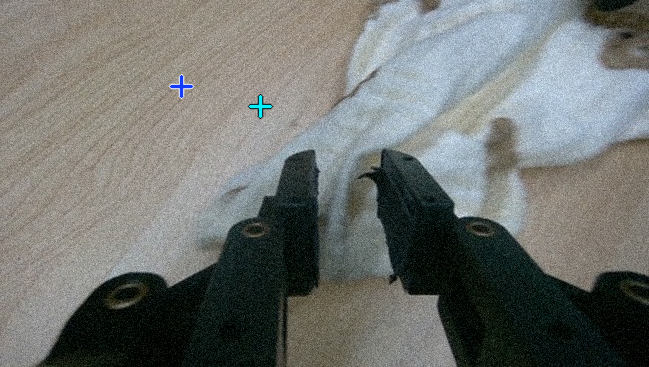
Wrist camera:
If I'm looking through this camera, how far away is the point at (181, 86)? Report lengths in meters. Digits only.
0.172
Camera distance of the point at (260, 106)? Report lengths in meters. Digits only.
0.170
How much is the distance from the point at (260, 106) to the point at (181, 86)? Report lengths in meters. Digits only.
0.044
